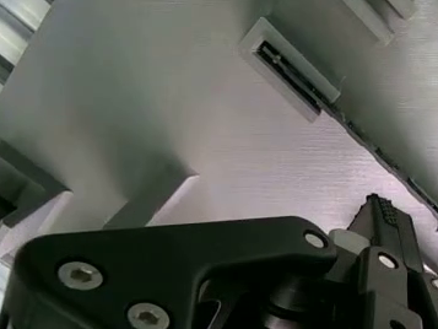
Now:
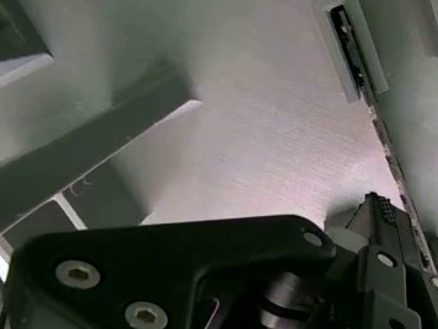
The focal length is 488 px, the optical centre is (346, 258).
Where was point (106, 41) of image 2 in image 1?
[105, 159]
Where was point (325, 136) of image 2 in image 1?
[315, 158]
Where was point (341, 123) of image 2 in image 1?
[324, 140]
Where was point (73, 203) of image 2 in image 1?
hidden
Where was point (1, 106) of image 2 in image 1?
hidden
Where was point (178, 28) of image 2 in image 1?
[153, 123]
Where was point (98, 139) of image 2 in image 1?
hidden
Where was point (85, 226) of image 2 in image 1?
hidden
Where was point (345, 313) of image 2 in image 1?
on the gripper
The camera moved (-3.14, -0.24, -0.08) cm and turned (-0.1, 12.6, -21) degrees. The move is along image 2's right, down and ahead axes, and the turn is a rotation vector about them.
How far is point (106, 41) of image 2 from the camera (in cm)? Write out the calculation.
Match in image 1: (105, 159)
Lens distortion: small
With the camera's turn undone = (105, 159) rotated by (0.1, -12.6, 21) degrees = (18, 32)
Disparity in x = 18 - 106 = -88 px
Pixels from centre = 18 - 346 = -328 px
Depth = (focal length × move right - pixels from centre × move ahead) / disparity = (488 × (-3.14) - (-328) × (-0.08)) / (-88) = (-1532.32 - 26.24) / (-88) = -1558.56 / (-88) = 17.7 cm
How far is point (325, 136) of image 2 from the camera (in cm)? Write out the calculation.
Match in image 1: (315, 158)
Lens distortion: small
With the camera's turn undone = (315, 158) rotated by (0.1, -12.6, 21) degrees = (246, 130)
Disparity in x = 246 - 325 = -79 px
Pixels from centre = 246 - 346 = -100 px
Depth = (focal length × move right - pixels from centre × move ahead) / disparity = (488 × (-3.14) - (-100) × (-0.08)) / (-79) = (-1532.32 - 8) / (-79) = -1540.32 / (-79) = 19.5 cm
